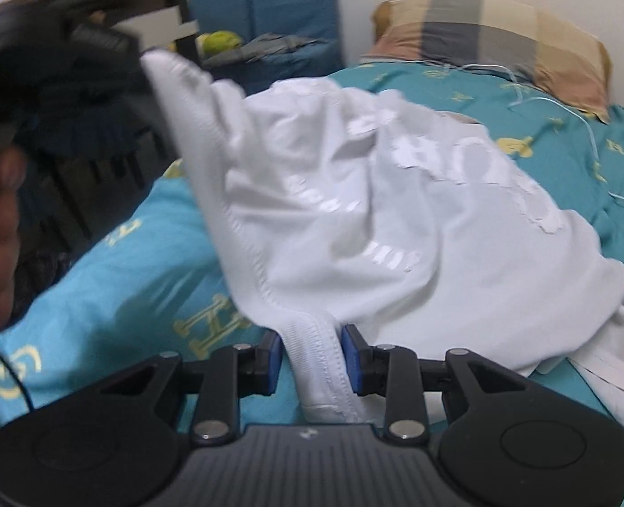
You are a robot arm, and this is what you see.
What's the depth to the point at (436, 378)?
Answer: 85 mm
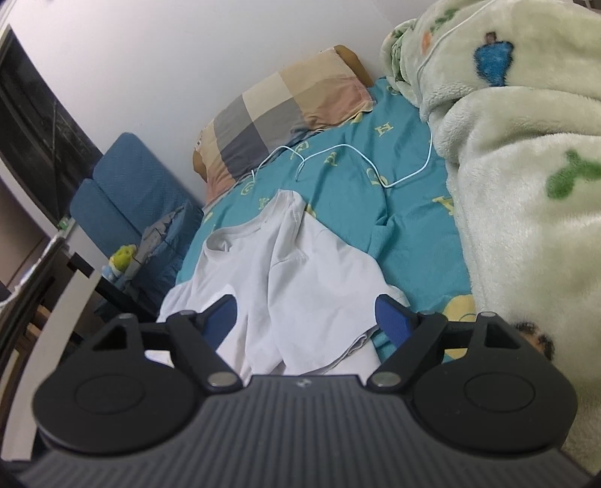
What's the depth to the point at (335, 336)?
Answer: 285 mm
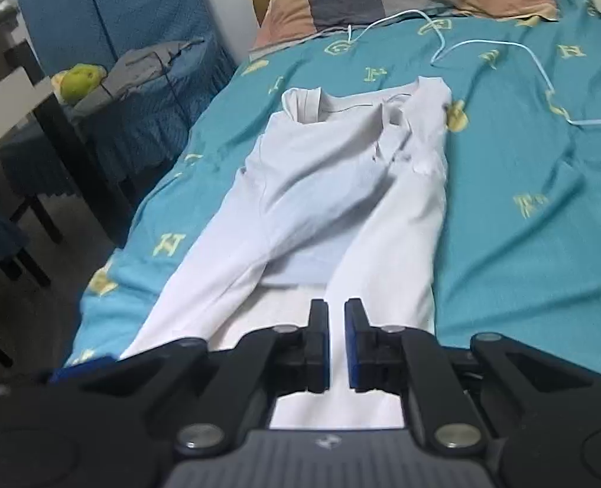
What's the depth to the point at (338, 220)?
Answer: 398 mm
